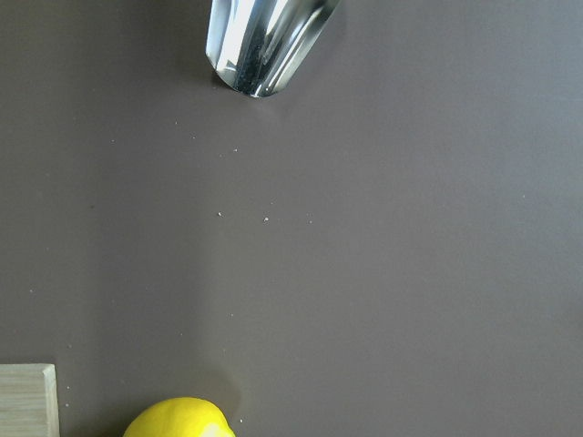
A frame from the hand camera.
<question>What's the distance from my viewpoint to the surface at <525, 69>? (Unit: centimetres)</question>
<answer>Maybe 36 cm.</answer>
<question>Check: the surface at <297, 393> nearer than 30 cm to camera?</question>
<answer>No</answer>
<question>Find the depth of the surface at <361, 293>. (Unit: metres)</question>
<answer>About 0.37 m from the camera.</answer>
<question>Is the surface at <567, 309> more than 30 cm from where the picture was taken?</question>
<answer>Yes</answer>
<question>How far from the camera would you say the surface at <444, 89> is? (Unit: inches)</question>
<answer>Around 14 in.</answer>
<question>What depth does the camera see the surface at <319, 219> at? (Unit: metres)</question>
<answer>The surface at <319, 219> sits about 0.36 m away.</answer>
